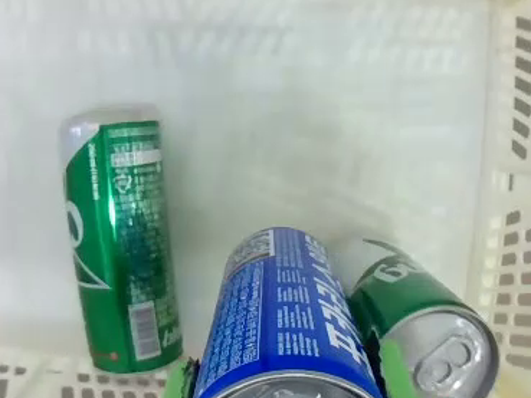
If a crop box centered on the blue can at 294,357 were slid until it was centered on the green can at 120,249, would it slide left or right?

left

Suppose you list the objects from nearest to farthest relative to the camera. Is the green can at 120,249 listed earlier than the blue can at 294,357?

no

If the wrist rolled 180 degrees so the camera is upside down, would the blue can at 294,357 show up to the left or right of the green can at 120,249?

left

After exchanging the positions of the blue can at 294,357 and the green can at 120,249, would the camera see the green can at 120,249 as the more distant of the two?

no

